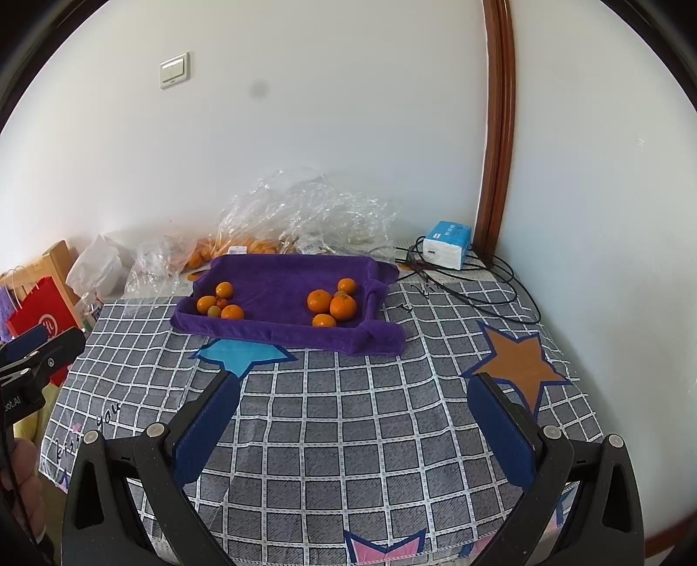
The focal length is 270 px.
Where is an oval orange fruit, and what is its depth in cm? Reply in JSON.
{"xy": [342, 307], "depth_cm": 40.7}
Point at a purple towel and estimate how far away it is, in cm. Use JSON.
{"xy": [272, 285], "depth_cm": 50.0}
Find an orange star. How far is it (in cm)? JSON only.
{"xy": [519, 362], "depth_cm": 34.0}
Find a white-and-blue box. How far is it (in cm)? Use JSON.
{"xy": [446, 244], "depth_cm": 53.4}
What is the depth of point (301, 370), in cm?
34.9
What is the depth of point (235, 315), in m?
0.398
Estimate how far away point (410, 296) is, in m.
0.471
